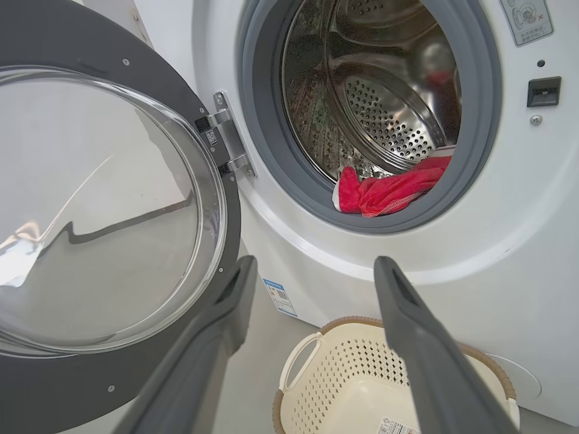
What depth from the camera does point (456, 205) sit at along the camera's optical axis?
1.095 ft

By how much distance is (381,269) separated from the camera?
0.095m

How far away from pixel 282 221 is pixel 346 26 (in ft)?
1.521

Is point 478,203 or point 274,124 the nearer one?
point 478,203

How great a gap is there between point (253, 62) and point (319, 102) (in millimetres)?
349

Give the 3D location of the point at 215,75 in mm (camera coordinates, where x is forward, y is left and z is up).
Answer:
(471, 113, 214)

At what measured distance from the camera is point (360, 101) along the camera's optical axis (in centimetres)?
74.7

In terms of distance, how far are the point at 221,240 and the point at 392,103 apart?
0.508 m

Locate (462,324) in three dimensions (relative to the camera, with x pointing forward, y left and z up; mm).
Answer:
(387, -243, -151)

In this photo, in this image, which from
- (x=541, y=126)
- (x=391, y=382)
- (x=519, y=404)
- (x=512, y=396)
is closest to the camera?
(x=541, y=126)

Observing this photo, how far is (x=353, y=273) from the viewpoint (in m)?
0.484

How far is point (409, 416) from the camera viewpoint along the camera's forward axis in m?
0.455

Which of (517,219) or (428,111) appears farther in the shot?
(428,111)

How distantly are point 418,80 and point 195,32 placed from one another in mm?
454

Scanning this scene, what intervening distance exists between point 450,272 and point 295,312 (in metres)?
0.414

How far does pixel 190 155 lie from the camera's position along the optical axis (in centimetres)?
46.4

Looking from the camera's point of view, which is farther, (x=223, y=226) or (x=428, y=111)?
(x=428, y=111)

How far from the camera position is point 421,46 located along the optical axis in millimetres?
597

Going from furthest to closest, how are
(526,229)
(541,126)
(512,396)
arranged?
(512,396)
(526,229)
(541,126)

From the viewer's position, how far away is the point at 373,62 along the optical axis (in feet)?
2.216

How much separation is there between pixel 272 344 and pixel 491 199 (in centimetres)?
57.9

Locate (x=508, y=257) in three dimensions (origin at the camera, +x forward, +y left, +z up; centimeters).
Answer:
(29.9, -23.5, -4.3)

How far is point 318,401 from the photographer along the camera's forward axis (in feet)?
1.602
